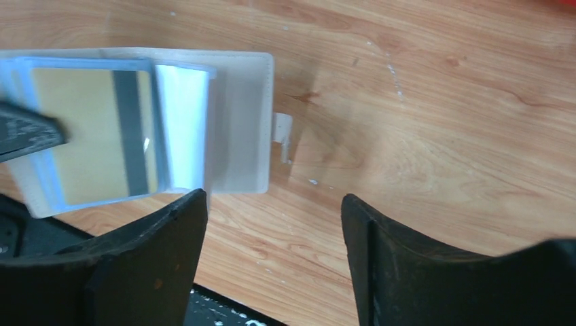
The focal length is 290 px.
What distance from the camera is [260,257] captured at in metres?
0.27

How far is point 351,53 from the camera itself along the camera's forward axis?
0.23 meters

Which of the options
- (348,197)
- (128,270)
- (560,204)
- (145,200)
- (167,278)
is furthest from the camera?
(145,200)

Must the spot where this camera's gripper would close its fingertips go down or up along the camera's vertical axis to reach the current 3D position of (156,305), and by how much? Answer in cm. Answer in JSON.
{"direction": "down", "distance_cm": 2.8}

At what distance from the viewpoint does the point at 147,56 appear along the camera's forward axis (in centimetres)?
16.7

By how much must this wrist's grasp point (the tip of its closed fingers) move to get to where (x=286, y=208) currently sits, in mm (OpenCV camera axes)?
(8, 23, 108)

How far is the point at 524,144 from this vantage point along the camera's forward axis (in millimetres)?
213

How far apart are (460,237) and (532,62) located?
13.9 cm

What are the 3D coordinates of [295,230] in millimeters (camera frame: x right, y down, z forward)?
(9, 61, 258)

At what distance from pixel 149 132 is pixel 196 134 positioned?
31 mm

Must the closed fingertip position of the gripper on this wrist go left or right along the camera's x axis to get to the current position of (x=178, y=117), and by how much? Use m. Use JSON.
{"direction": "left", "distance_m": 0.057}

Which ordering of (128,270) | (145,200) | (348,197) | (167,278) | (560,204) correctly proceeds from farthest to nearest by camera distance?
(145,200) → (560,204) → (348,197) → (167,278) → (128,270)

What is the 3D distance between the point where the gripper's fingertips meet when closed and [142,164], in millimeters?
93

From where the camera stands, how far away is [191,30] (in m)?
0.26

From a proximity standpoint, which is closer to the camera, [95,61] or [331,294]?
[95,61]

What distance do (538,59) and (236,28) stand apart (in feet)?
0.76

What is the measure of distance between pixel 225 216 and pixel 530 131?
0.830 ft

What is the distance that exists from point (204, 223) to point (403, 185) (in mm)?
162

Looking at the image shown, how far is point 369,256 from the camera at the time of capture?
0.10 m

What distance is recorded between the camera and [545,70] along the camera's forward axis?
206 millimetres

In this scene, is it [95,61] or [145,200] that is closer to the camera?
[95,61]

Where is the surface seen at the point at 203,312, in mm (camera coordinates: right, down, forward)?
(-81, 150, 288)

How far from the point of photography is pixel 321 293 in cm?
26.0

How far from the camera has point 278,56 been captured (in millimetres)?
243

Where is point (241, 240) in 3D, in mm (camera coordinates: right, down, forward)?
(-40, 74, 270)

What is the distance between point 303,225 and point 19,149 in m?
0.20

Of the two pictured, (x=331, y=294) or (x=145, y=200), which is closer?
(x=331, y=294)
